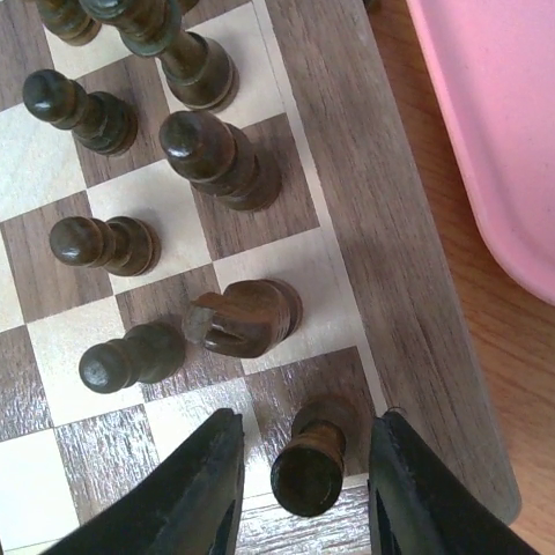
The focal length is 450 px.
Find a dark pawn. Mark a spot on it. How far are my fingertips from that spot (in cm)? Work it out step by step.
Where the fingertips would meet: pixel (310, 437), depth ≈ 9.5 cm
Dark pawn: pixel (101, 120), depth ≈ 11.1 cm
Ahead = object depth - fingertip depth = 11.1 - 9.5 = 1.6 cm
Right of the fingertips ≈ -5.2 cm
Down from the fingertips ≈ -7.2 cm
Total distance = √(ahead² + right² + down²) = √(1.6² + (-5.2)² + (-7.2)²) = 9.0 cm
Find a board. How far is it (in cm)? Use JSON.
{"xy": [36, 451], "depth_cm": 12.9}
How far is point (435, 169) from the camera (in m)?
0.131
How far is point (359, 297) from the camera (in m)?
0.112
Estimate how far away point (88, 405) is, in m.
0.126
